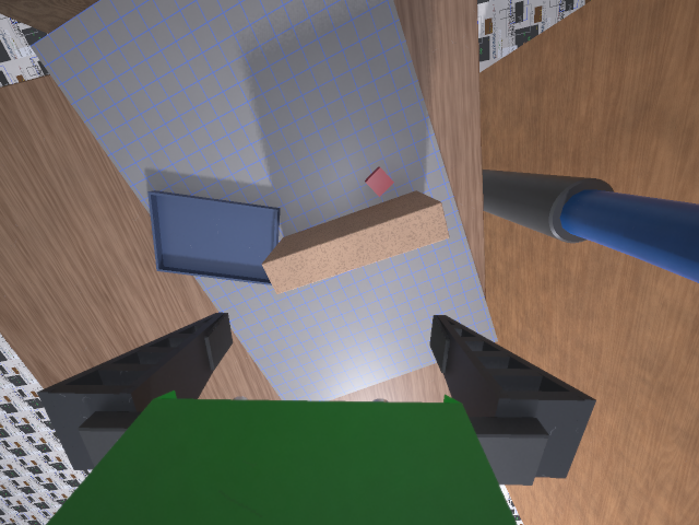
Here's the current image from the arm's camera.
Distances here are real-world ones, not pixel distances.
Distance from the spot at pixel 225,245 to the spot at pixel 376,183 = 239 mm
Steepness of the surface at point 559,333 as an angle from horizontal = 90 deg
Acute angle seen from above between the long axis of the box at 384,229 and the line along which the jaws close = 20 deg
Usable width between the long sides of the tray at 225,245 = 110 mm
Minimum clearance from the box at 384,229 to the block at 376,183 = 13 mm
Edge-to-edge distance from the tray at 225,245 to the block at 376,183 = 125 mm
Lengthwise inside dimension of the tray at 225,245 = 167 mm
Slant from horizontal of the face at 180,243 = 0 deg
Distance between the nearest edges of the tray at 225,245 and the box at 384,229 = 7 mm
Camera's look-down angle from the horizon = 69 deg
